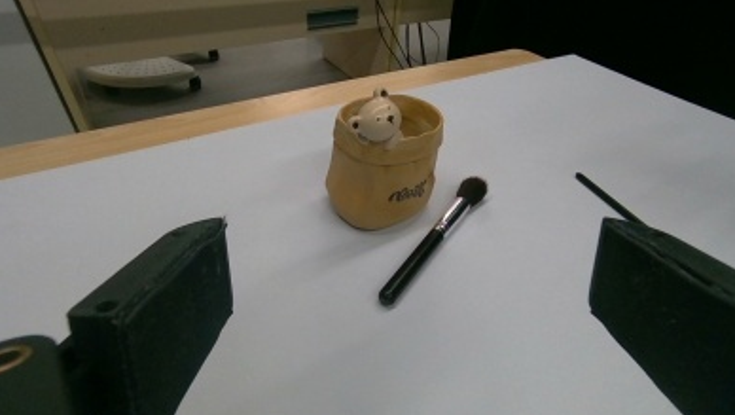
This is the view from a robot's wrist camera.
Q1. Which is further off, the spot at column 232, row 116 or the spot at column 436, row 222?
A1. The spot at column 232, row 116.

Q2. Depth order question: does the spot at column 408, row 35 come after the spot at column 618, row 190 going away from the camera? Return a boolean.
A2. True

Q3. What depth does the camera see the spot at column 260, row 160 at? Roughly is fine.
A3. 38 centimetres.

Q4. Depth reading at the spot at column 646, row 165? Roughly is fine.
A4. 41 centimetres.

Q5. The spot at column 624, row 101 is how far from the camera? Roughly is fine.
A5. 53 centimetres.

